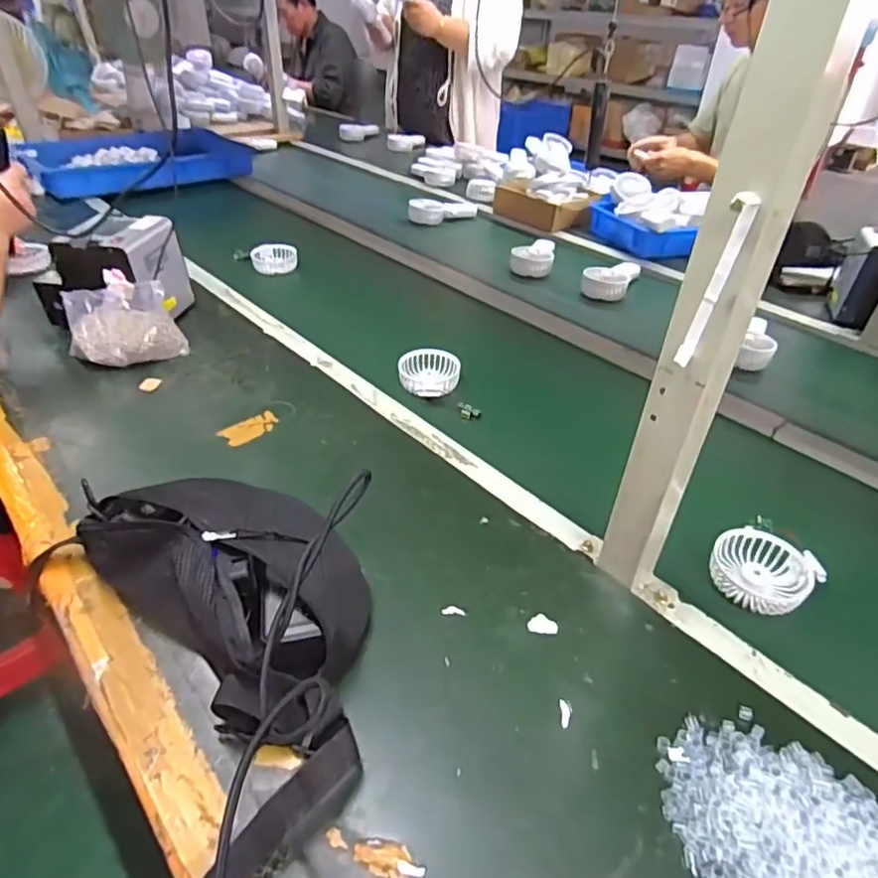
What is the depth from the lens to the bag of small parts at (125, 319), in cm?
83.7
